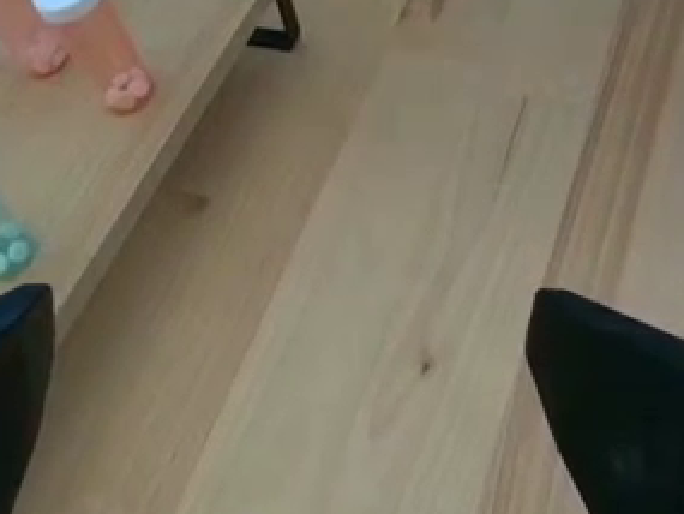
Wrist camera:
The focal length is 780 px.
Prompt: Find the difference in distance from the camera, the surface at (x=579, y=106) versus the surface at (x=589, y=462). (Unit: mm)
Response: ~231mm

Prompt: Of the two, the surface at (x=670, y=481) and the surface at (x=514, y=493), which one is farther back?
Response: the surface at (x=514, y=493)

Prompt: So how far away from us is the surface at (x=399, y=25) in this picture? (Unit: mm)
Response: ~371mm

